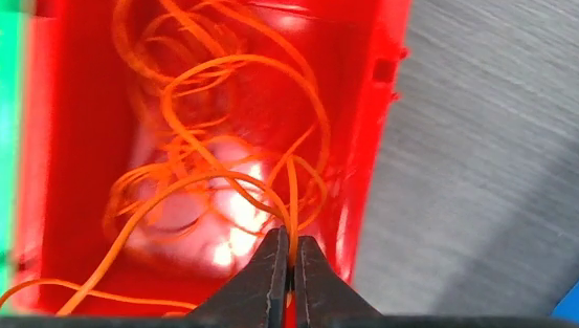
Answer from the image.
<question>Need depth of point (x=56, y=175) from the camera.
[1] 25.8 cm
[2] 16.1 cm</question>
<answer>[2]</answer>
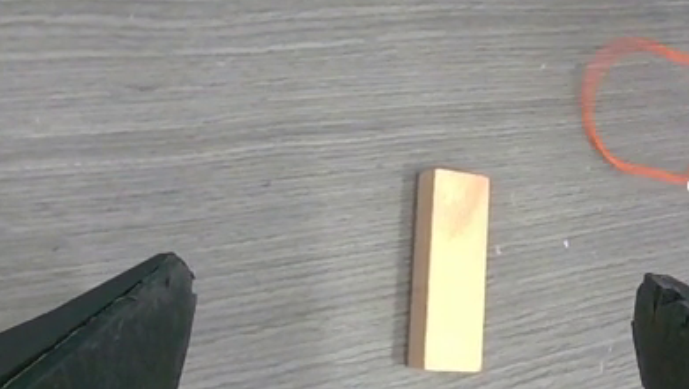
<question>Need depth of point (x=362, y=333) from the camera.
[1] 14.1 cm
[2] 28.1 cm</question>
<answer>[2]</answer>
